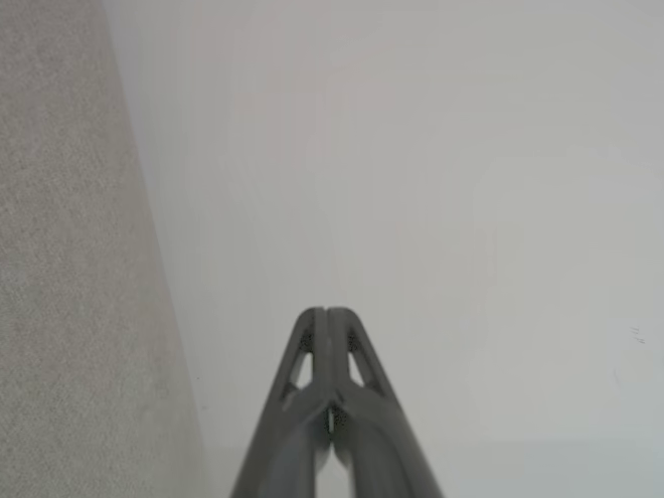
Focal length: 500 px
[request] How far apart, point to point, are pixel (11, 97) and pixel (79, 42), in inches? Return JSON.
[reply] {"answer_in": 3.3}
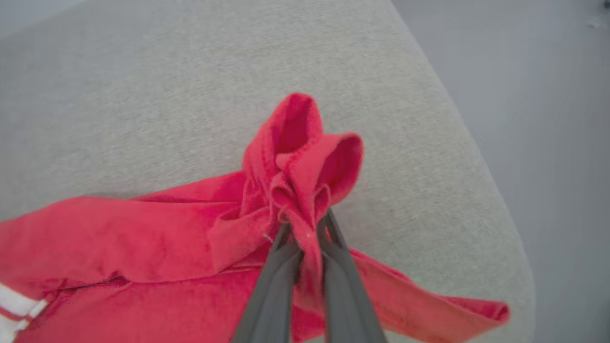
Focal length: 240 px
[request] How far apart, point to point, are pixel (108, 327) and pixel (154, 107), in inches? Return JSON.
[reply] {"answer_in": 7.1}
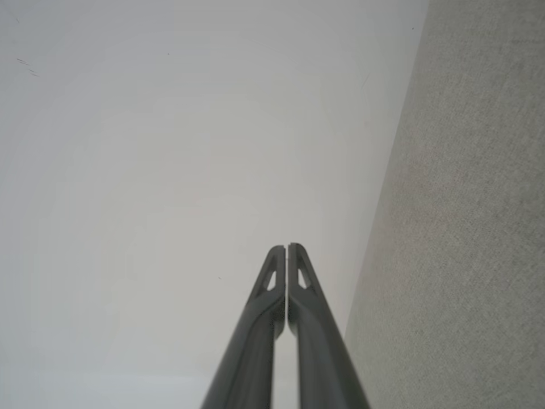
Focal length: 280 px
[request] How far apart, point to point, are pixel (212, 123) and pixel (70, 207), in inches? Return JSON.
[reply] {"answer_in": 13.4}
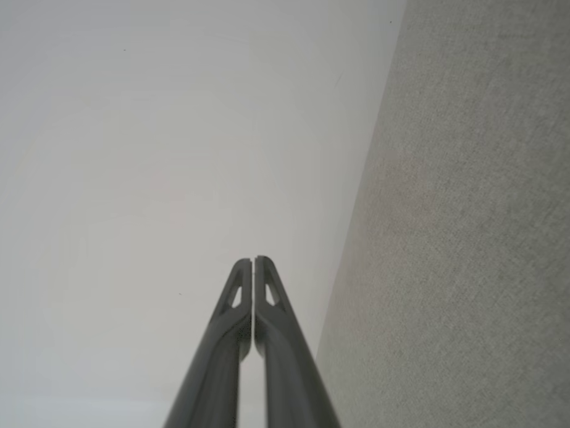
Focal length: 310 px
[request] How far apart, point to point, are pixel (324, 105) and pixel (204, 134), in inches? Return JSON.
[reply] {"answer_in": 8.2}
